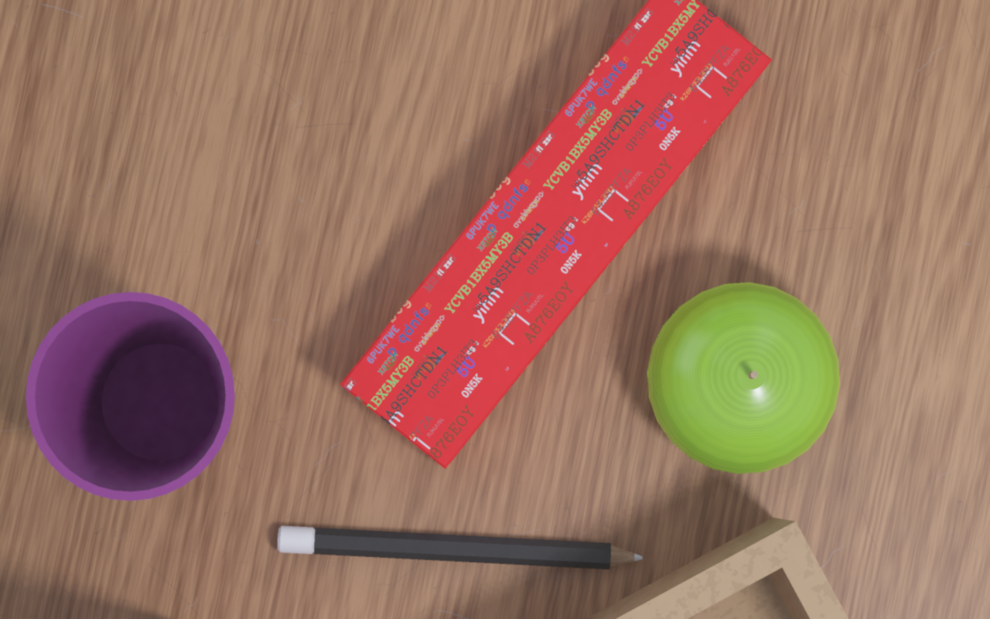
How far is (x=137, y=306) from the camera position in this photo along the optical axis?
1.000 meters

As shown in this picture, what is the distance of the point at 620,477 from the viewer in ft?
3.566

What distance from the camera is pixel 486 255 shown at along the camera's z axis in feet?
3.464

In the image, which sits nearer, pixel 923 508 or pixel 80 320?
pixel 80 320

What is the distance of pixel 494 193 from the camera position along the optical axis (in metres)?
1.058

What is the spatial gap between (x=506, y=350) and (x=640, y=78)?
0.108 m

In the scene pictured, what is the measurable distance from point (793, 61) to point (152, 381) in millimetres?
263

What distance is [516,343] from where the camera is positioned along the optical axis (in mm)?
1054

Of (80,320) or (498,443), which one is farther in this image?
(498,443)

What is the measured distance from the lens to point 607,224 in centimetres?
105.7

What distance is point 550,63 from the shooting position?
3.591ft

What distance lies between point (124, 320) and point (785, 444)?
233 mm

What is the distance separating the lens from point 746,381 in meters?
1.026

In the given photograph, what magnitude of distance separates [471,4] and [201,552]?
0.736 feet

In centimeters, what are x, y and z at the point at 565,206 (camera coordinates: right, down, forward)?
(2.5, -3.6, 105.7)

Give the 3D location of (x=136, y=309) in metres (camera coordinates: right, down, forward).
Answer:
(-0.121, 0.000, 1.005)

